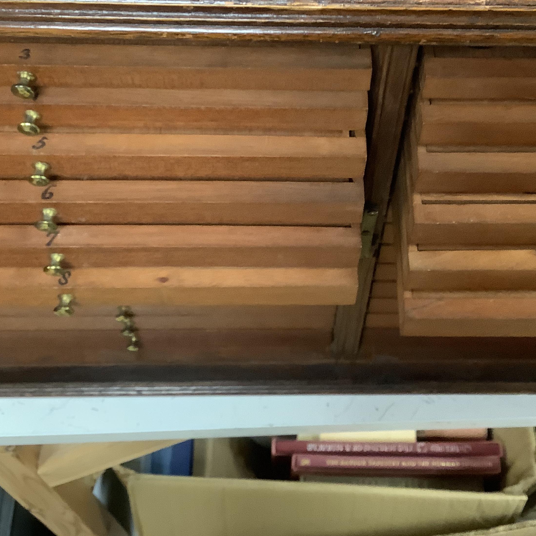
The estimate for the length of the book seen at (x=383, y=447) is 22.3 cm.
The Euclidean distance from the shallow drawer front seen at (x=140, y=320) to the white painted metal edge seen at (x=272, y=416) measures 13.6 cm.
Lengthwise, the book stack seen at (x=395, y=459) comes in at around 22.2 cm.
